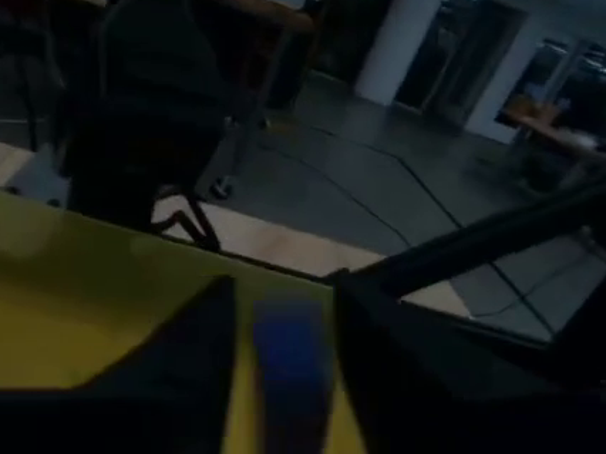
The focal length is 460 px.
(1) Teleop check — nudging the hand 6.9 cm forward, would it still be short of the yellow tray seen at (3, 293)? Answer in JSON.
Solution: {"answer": true}
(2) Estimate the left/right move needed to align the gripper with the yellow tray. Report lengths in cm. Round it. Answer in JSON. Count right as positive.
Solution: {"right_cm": -15}
